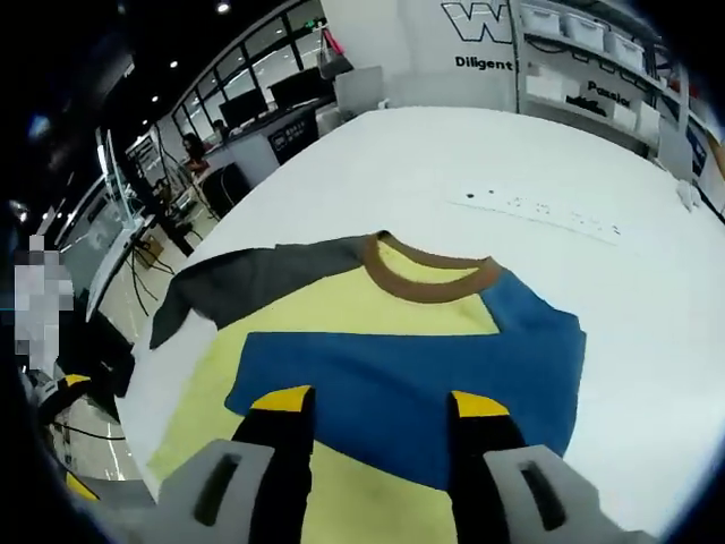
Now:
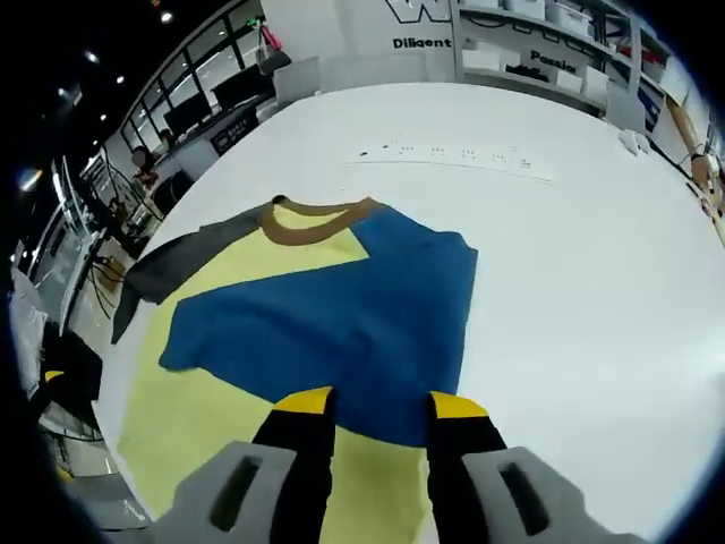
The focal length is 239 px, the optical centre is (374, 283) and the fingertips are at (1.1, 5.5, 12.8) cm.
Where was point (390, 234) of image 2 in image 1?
[517, 307]
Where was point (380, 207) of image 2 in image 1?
[504, 273]
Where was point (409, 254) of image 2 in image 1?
[536, 335]
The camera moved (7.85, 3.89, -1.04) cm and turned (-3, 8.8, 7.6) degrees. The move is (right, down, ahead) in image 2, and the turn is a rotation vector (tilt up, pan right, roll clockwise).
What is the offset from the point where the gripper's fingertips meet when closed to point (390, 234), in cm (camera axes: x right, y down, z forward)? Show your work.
Match in image 1: (517, 307)
Lens distortion: too large to triangulate
Depth by eye ≈ 20.1 cm
Right of the camera ≈ 1.3 cm
Down from the camera ≈ -4.3 cm
Offset = (right, down, depth) − fingertips = (1.3, -4.3, 20.1) − (1.1, 5.5, 12.8) = (0.2, -9.8, 7.3) cm
Between the fingers? no
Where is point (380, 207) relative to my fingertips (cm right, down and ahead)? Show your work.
Match in image 1: (504, 273)
Lens distortion: too large to triangulate
Depth by eye ≈ 22.1 cm
Right of the camera ≈ 0.5 cm
Down from the camera ≈ -7.3 cm
Offset = (right, down, depth) − fingertips = (0.5, -7.3, 22.1) − (1.1, 5.5, 12.8) = (-0.6, -12.8, 9.3) cm
Between the fingers? no
